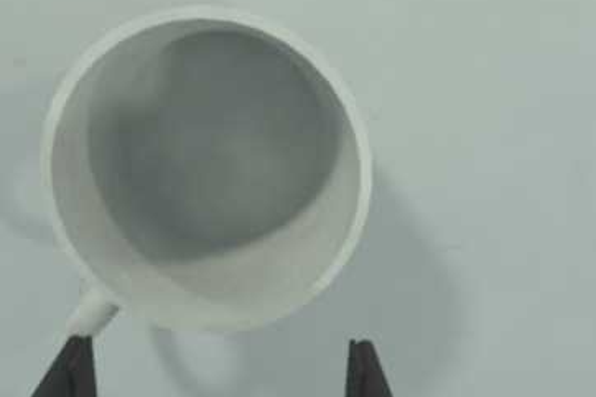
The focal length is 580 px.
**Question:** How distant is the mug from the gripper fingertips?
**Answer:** Approx. 0.091 m

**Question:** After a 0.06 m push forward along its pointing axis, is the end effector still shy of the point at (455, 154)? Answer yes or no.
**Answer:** Yes

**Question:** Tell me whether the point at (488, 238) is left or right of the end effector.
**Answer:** Right

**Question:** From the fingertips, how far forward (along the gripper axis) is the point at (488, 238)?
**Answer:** Approx. 0.082 m

